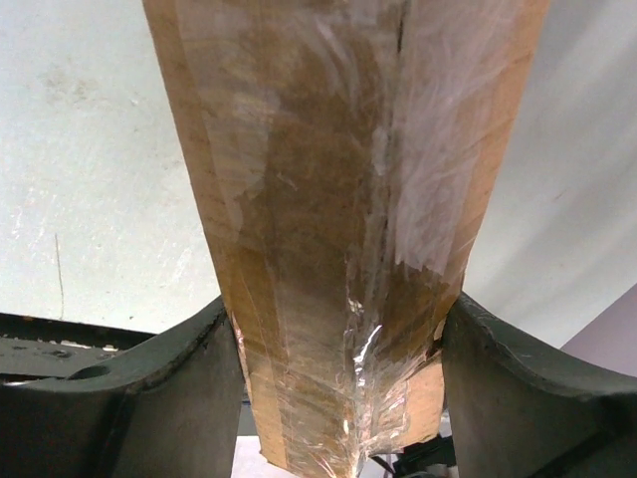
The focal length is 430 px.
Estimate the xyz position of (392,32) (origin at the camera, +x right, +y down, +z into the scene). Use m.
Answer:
(0.011, -0.031, 0.063)

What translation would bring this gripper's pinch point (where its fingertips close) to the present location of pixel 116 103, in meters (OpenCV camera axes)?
(-0.115, -0.089, 0.084)

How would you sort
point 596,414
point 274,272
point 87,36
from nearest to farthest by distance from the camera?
point 596,414, point 274,272, point 87,36

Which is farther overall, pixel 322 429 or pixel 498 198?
pixel 498 198

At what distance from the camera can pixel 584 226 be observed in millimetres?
452

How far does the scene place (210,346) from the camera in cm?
10.0

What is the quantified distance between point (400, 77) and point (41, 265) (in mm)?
287

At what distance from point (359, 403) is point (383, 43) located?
0.336 ft

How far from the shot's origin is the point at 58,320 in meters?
0.313

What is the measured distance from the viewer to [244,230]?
0.309 ft

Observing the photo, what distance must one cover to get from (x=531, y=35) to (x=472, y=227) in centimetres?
4.4

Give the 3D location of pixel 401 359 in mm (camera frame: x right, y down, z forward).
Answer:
(24, 35, 122)

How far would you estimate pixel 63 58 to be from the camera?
0.213 metres

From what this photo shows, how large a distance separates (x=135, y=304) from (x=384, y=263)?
279mm

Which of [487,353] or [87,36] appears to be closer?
[487,353]

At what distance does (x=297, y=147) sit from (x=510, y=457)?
0.070m

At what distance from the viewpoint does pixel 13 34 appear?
20.2cm

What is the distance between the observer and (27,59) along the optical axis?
0.209 metres

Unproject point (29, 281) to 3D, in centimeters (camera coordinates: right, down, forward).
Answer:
(-18.3, 2.7, 28.7)

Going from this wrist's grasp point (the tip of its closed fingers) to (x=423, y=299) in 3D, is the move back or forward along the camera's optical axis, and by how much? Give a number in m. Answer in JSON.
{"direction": "back", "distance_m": 0.039}

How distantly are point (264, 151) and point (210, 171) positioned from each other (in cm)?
1.4

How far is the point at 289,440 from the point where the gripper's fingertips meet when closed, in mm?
58

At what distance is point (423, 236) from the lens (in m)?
0.094

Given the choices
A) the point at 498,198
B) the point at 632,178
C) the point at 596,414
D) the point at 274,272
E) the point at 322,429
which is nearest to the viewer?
the point at 596,414

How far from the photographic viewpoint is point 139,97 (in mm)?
234

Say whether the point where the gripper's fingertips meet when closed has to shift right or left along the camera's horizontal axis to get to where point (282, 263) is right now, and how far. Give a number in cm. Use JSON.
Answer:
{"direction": "left", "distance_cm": 1.8}
